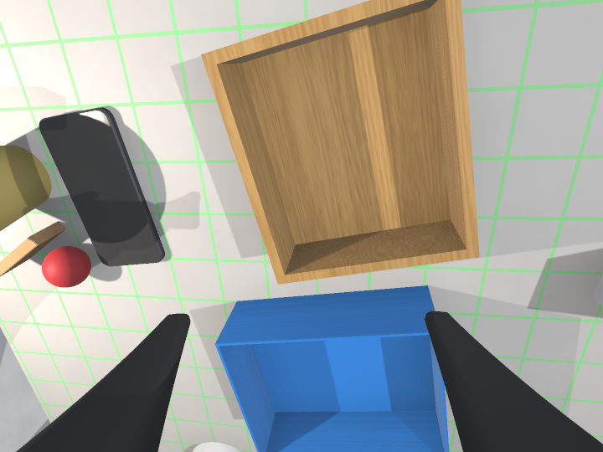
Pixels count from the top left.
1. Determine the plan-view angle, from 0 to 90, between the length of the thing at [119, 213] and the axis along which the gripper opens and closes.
80 deg.
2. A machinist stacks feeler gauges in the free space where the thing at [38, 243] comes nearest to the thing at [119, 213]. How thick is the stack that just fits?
2.9 centimetres.
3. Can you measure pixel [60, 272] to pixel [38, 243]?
3.4 centimetres.
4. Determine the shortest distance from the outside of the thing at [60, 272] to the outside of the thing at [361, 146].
21.0 centimetres.
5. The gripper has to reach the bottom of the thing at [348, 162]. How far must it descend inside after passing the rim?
5.2 centimetres.
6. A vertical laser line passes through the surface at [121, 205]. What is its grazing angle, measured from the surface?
90 deg.
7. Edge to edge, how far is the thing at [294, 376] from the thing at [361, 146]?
5.5 centimetres.
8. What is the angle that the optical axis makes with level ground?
63 deg.
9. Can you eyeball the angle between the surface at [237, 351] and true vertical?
0 deg.
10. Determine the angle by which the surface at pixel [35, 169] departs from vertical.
7 deg.
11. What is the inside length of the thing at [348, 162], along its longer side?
15.9 centimetres.
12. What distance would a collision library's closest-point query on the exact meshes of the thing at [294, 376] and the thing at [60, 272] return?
15.6 centimetres.
